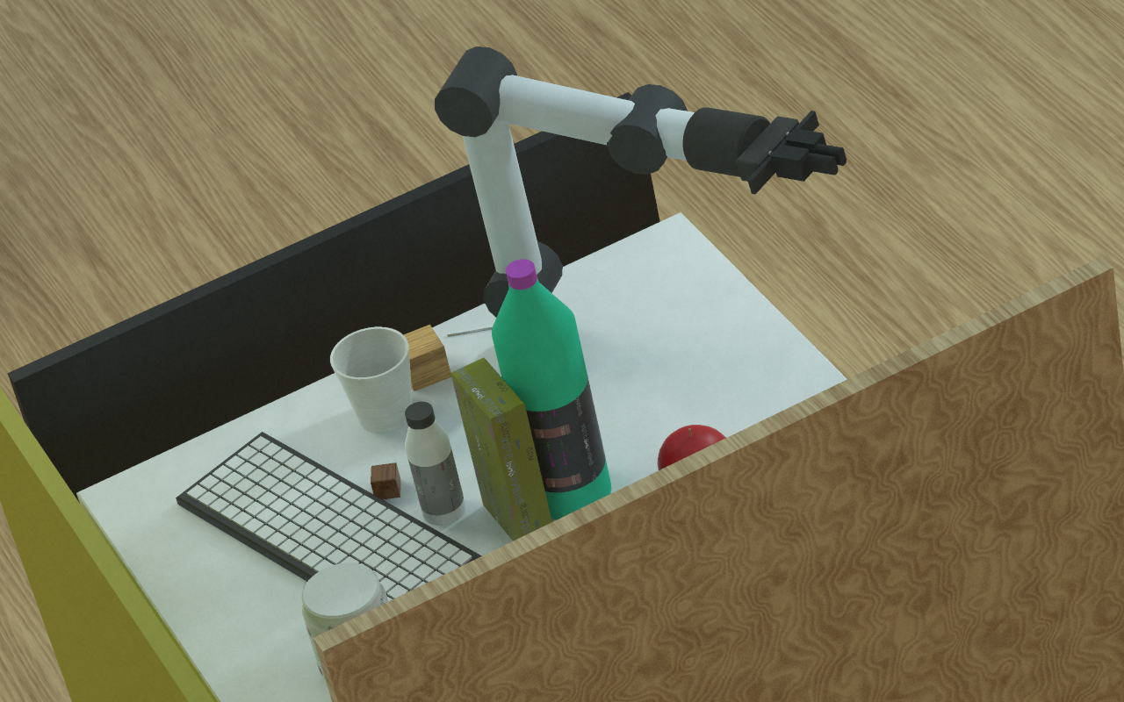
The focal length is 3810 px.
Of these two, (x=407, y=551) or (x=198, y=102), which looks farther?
(x=198, y=102)

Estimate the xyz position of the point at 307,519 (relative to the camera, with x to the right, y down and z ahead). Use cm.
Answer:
(-27.3, 18.1, 408.6)

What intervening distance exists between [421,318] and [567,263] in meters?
0.19

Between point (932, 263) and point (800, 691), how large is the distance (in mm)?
1829

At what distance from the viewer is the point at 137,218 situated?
18.521 feet

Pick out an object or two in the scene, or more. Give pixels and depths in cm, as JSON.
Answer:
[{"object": "bottle", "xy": [433, 467], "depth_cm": 401.4}, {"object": "keyboard", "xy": [318, 519], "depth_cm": 408.7}]

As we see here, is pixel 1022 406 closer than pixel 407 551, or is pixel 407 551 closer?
pixel 1022 406

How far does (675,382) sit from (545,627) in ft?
3.00

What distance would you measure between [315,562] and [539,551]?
0.82 metres

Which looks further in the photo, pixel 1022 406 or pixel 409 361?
pixel 409 361

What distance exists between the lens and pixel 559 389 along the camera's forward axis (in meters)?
3.93

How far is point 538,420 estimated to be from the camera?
395.2 cm

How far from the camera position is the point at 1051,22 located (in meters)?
5.63

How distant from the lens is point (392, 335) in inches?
165.08

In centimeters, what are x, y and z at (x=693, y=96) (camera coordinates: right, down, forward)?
(19.5, -37.7, 564.3)

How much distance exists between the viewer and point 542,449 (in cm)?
397.9

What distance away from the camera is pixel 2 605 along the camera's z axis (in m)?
5.04

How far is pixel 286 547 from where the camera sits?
13.312 ft
